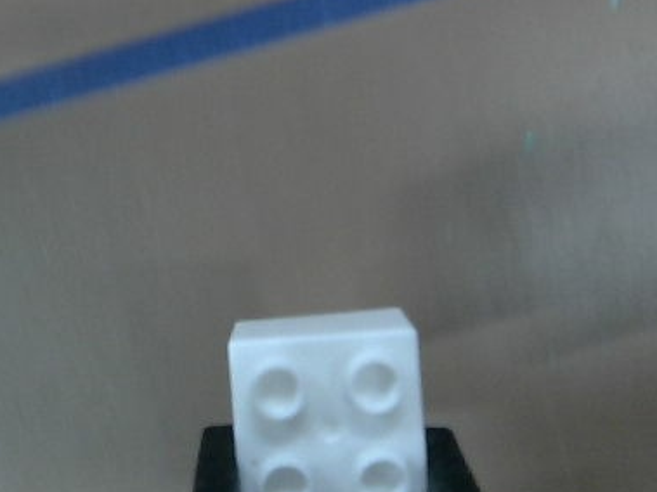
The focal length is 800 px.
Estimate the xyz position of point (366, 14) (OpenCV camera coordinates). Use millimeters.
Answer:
(10, -61, 209)

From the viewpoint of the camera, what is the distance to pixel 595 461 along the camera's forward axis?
221mm

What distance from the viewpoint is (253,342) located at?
0.146 meters

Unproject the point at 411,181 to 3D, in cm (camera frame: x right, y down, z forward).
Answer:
(2.2, -1.7, 21.3)

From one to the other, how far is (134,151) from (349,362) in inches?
3.86

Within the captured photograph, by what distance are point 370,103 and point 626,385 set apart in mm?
100

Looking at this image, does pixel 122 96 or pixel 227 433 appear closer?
pixel 227 433

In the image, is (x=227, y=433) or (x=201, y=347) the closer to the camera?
(x=227, y=433)

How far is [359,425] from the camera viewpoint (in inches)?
5.86

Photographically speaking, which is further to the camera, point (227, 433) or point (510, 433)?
point (510, 433)

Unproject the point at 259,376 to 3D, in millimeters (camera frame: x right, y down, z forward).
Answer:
(-13, 24, 148)

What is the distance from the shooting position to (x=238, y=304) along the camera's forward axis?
218 millimetres

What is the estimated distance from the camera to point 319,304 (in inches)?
8.56

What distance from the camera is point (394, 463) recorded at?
14.7 centimetres

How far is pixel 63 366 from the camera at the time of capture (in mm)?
220

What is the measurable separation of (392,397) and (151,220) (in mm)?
96

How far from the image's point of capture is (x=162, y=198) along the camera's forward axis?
0.214m

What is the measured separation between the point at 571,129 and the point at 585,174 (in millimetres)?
12

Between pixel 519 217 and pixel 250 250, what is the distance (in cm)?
7.2

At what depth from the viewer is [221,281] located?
8.54 inches

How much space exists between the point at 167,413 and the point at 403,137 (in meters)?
0.099
